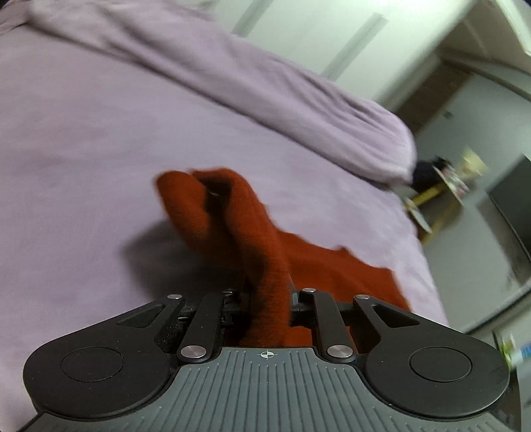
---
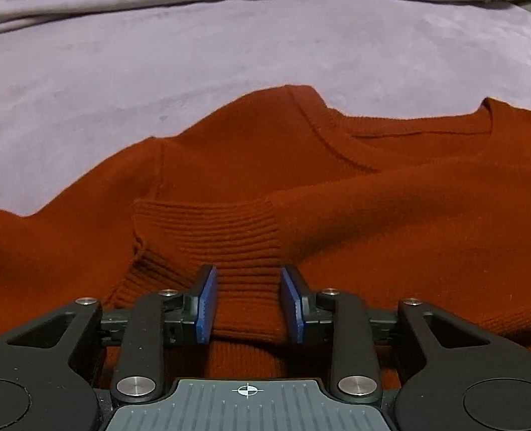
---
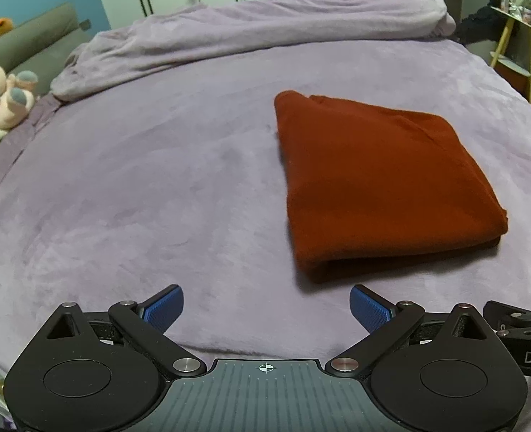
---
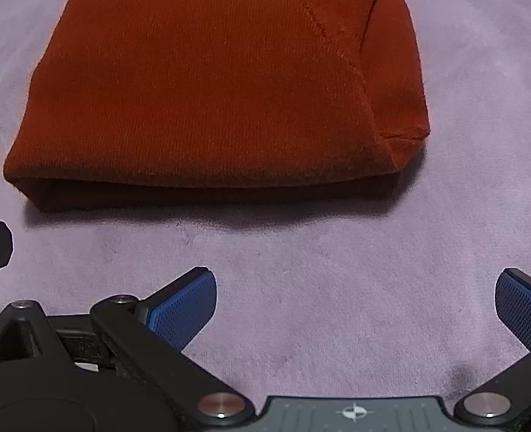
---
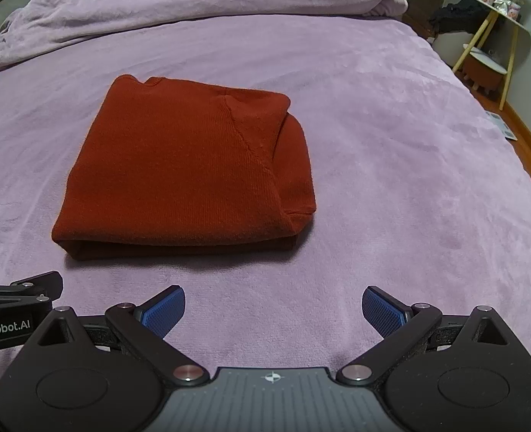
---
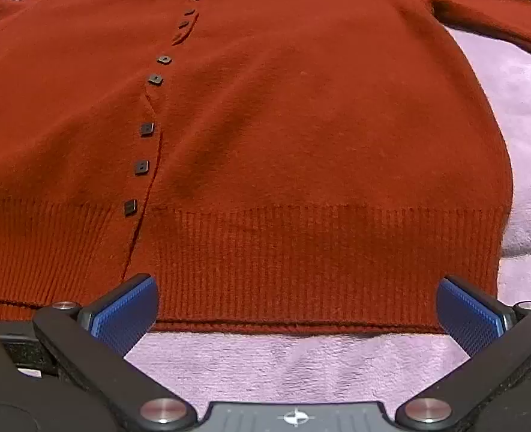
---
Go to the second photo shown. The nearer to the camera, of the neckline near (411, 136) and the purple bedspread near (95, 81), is the neckline.
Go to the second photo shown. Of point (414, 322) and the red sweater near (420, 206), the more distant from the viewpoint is the red sweater near (420, 206).
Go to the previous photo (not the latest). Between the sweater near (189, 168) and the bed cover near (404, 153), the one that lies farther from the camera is the bed cover.
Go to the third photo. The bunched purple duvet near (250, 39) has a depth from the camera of 64.8 cm.
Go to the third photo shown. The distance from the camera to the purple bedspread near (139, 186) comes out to 34.8 cm.
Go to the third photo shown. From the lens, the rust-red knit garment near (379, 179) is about 22.3 cm away.
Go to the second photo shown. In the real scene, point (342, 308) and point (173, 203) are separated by 11.1 cm, point to point.
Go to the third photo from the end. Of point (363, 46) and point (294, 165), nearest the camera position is point (294, 165).
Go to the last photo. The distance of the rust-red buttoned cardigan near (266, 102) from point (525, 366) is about 24.8 cm.
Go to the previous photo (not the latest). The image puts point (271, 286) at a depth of 22.1 cm.
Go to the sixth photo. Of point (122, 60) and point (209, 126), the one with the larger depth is point (122, 60).
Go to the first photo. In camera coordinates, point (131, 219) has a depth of 23.8 cm.
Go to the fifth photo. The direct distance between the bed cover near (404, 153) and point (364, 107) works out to 10.5 cm.
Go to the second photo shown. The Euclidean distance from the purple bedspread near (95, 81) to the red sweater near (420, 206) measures 29.6 cm.
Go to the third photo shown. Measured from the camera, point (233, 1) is 158.4 cm away.
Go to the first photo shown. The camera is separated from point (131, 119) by 33.5 cm.
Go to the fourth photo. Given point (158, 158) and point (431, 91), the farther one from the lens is point (431, 91).
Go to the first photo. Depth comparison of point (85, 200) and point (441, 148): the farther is point (441, 148).
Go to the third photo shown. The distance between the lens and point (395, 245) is 19.4 cm.
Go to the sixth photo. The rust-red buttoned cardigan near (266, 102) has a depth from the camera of 28.9 cm.
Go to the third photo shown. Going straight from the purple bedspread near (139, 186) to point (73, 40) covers 168.4 cm.
